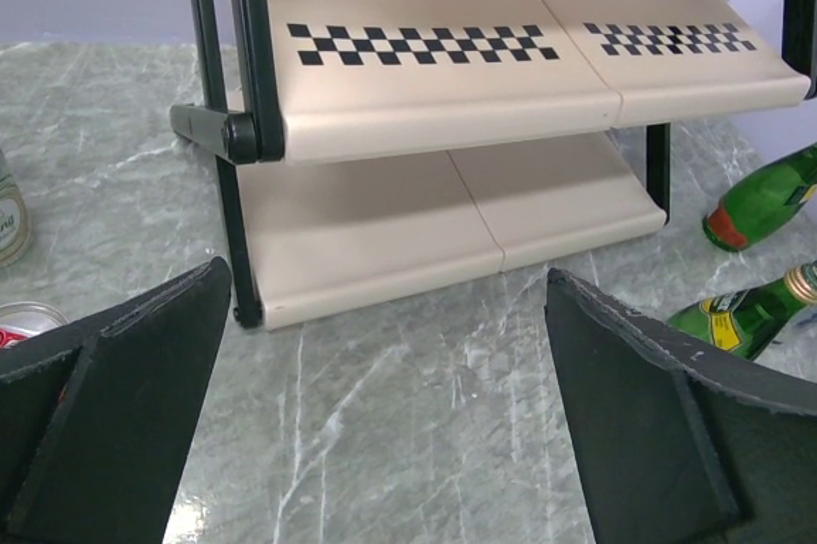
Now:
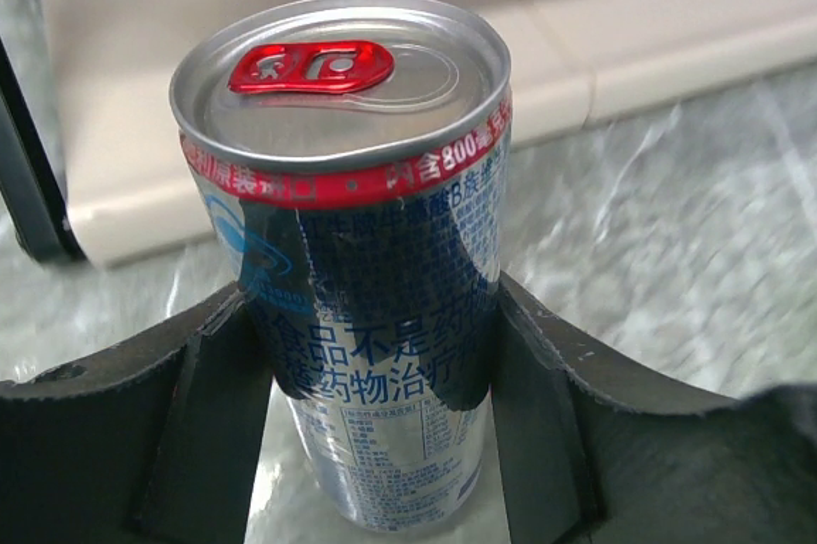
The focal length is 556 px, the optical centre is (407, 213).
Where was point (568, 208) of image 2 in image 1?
[487, 317]
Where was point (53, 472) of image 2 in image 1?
on the gripper
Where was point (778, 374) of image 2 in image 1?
hidden
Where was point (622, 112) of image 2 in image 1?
[518, 266]
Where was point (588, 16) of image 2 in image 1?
[505, 213]
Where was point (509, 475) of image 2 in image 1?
on the gripper
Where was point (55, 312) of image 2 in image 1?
[246, 352]
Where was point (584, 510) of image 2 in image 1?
on the gripper
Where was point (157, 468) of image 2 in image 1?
on the gripper
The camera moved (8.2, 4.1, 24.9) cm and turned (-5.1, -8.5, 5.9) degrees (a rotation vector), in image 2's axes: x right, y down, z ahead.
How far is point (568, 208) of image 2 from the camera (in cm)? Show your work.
Match in image 1: (487, 317)
Lens distortion: small
Corrected for the turn = (487, 317) rotated by (5.1, 8.5, -5.9) degrees = (580, 256)
Disparity in y = 256 − 208 = 48 px
Pixels from centre = 256 − 213 = 43 px
Depth = (focal length × move down − pixels from centre × move ahead) / disparity = (556 × 4.1 − 43 × 24.9) / 48 = (2279.6 − 1070.7) / 48 = 1208.9 / 48 = 25.2 cm
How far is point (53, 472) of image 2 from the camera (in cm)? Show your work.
Match in image 1: it moves with the camera, so can't triangulate
Depth by eye ≈ 5.4 cm
